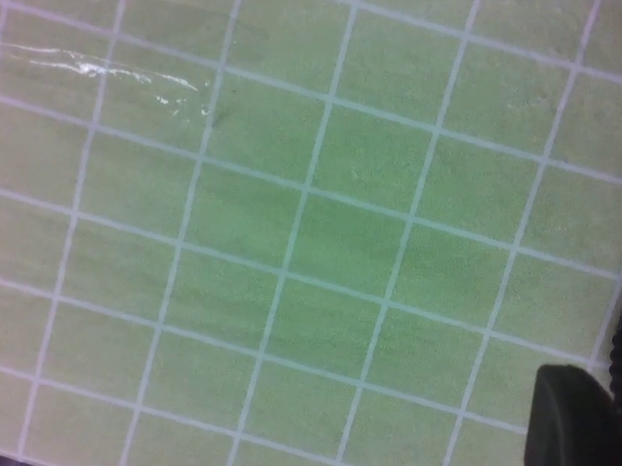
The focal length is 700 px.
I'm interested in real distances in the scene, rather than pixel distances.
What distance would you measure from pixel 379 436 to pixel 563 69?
0.184 metres

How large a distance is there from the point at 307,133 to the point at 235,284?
77 millimetres

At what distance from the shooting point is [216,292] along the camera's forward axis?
327 mm

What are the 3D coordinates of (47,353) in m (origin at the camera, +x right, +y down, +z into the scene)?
(-0.123, 0.057, 0.336)

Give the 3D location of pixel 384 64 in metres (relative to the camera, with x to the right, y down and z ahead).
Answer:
(0.033, -0.075, 0.310)

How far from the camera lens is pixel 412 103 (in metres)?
0.311

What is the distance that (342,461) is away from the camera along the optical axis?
32.7 centimetres

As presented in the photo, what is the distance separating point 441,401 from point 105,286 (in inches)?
6.47

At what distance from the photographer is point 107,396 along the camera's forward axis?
335mm

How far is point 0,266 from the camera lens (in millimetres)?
335

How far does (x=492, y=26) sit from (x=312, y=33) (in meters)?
0.078

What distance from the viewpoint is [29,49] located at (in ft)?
1.066

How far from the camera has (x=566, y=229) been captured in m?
0.309

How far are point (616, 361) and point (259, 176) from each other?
7.08 inches

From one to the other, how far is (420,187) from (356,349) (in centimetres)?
8.0

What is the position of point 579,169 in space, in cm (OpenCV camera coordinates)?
(11.8, -2.8, 30.6)

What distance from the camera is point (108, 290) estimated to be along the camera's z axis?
13.05 inches

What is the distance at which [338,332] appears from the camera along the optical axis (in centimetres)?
32.3
